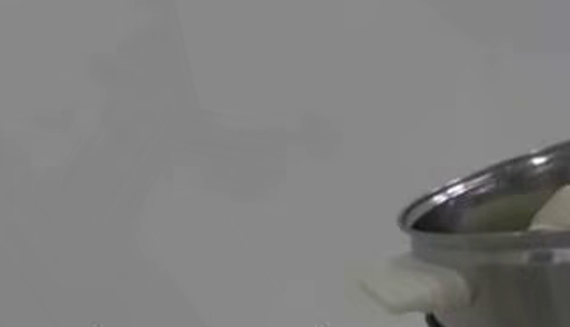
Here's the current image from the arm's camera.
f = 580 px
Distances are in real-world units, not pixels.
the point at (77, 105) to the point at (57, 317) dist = 24.1 cm
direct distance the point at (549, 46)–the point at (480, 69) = 8.3 cm
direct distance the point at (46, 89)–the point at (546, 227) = 49.0 cm
